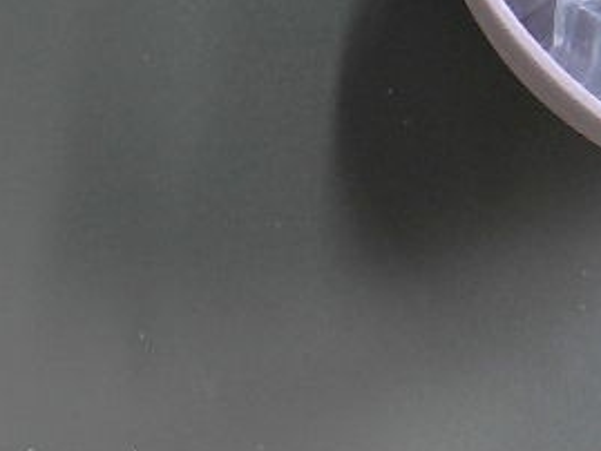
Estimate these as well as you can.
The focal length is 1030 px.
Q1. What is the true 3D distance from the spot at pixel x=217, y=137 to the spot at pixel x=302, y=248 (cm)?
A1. 4.4 centimetres

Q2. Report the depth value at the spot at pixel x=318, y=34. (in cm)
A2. 32.7 centimetres

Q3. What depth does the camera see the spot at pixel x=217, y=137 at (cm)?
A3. 32.3 centimetres

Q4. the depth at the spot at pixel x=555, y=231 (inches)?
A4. 12.6 inches

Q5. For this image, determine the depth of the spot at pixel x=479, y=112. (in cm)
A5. 32.4 centimetres

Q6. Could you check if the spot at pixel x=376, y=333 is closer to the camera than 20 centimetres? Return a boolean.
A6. False

